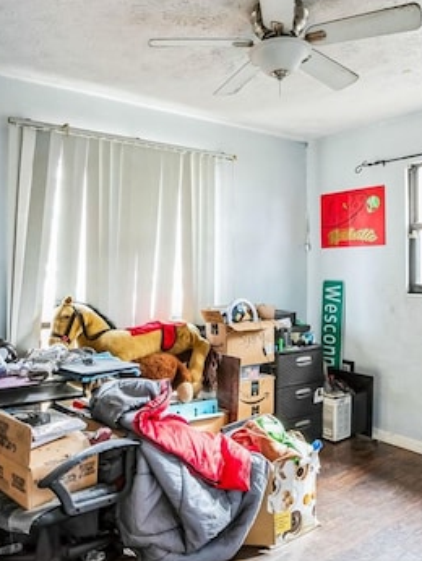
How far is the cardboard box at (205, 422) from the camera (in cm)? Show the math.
Endpoints: (189, 423), (225, 415)
Actual size ≈ 21.9 cm
Size in the image = √((225 − 189)² + (423 − 415)²) = 37 px
Focal length ≈ 480 px
Distance from the camera = focal length × actual size ÷ size in the image = 480 × 21.9 ÷ 37 = 284.1 cm
